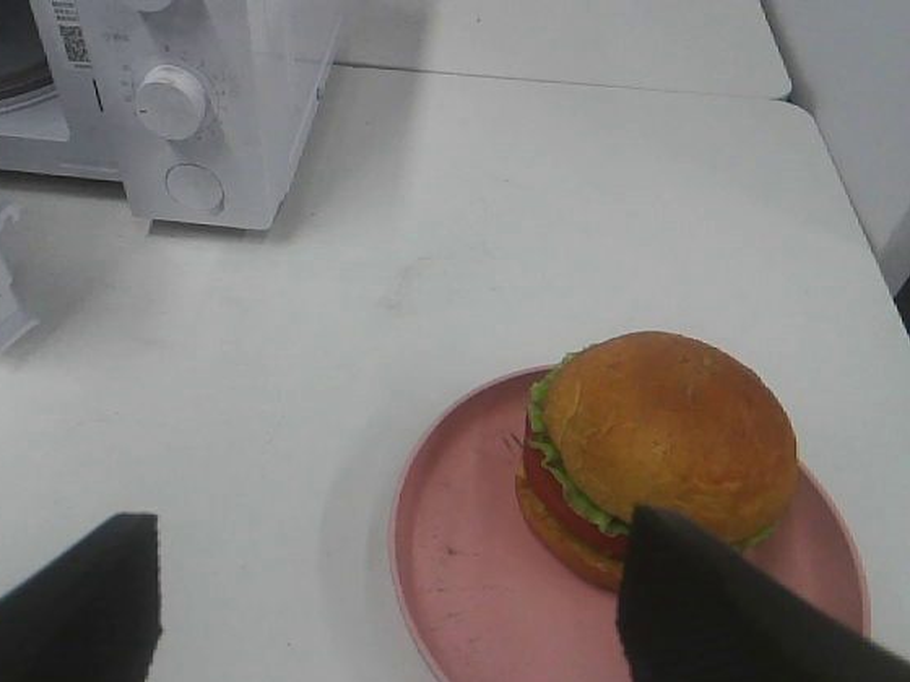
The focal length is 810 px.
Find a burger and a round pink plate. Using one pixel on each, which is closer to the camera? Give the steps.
Burger: pixel (660, 431), depth ≈ 32.5 cm
Round pink plate: pixel (467, 611), depth ≈ 37.3 cm
Comparison: 32.5 < 37.3
Closer to the camera: burger
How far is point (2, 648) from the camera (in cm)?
8.0
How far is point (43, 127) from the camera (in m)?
0.518
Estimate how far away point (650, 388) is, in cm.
33.5
